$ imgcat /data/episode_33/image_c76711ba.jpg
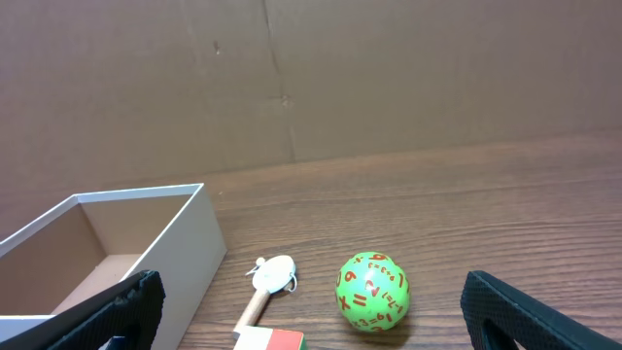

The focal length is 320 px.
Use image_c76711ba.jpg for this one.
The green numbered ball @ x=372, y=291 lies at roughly 25 cm from the camera.
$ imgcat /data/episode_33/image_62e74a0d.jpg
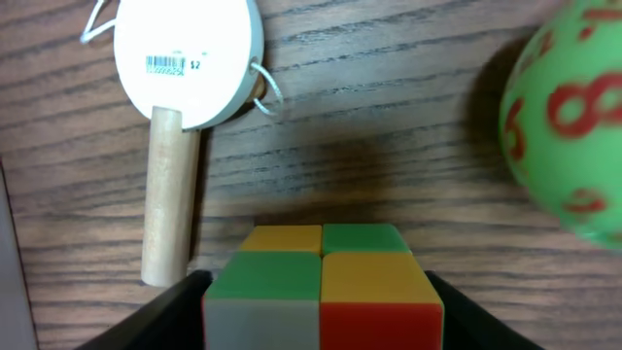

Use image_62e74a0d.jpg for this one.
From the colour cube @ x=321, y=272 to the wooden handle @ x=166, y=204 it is 6 cm.
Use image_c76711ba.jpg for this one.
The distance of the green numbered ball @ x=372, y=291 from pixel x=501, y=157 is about 42 cm.
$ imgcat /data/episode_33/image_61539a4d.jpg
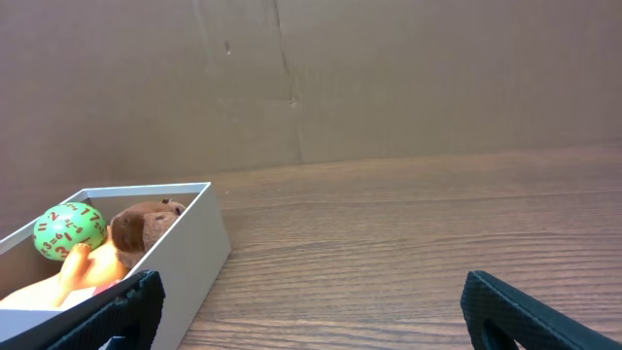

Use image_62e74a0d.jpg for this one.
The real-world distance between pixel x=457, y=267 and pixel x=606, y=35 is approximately 8 cm.
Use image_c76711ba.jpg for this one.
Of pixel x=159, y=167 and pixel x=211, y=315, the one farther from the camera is pixel x=159, y=167.
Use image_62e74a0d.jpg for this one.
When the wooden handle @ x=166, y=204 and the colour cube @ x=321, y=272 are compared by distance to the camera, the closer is the colour cube.
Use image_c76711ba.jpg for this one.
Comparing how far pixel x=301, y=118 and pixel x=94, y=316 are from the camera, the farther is pixel x=301, y=118.
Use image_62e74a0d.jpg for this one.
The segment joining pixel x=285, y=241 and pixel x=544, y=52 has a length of 8 cm.
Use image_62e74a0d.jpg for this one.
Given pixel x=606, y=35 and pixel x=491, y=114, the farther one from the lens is pixel x=491, y=114.
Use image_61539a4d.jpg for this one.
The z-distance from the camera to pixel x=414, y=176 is 54 cm.
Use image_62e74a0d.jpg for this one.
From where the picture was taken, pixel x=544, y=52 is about 6 cm away.
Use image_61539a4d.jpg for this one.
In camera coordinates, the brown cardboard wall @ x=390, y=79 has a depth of 56 cm.
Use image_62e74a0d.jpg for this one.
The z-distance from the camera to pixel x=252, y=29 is 9 cm.
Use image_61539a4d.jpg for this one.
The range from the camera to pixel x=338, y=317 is 31 cm.
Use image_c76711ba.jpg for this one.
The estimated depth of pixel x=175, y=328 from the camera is 30 cm.
